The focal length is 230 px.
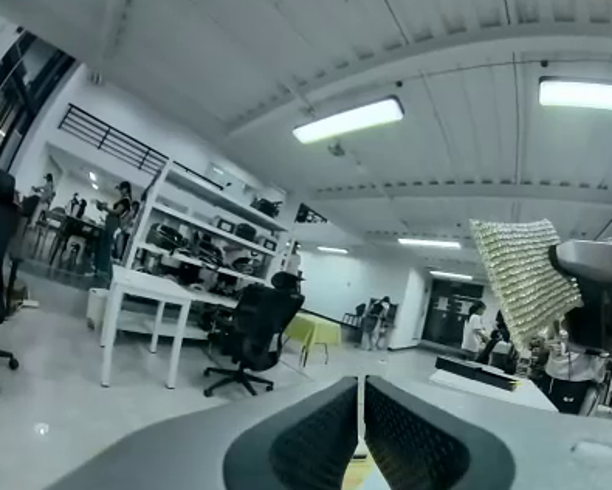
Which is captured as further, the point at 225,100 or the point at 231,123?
the point at 231,123

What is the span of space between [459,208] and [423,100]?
7.256 feet

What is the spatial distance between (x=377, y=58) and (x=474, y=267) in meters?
5.347

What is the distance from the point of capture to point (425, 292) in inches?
219.20

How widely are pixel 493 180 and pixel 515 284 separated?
3253 millimetres

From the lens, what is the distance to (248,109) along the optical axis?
9.276 ft

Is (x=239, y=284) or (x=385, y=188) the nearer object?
(x=385, y=188)

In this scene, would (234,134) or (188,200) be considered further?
(188,200)

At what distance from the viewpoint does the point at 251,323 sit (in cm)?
191.2

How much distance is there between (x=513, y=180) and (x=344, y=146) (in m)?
2.238

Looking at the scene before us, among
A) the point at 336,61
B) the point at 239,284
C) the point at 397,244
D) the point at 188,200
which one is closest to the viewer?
the point at 336,61

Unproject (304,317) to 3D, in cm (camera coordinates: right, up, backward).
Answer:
(-4.4, -104.2, -333.8)

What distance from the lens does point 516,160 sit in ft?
6.031

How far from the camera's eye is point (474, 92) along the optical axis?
4.763 feet

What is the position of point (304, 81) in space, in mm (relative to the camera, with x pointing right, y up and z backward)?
(-80, 1626, -2123)

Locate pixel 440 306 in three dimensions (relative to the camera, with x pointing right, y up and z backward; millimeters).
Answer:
(3560, -1655, -5431)

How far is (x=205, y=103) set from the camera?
9.610 ft

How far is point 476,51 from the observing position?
43.85 inches

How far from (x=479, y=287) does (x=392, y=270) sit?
255.4 cm

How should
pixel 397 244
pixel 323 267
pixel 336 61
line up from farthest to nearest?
1. pixel 323 267
2. pixel 397 244
3. pixel 336 61

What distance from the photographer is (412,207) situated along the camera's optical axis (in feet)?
12.565

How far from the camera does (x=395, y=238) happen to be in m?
4.963

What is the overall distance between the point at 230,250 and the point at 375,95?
3121 mm
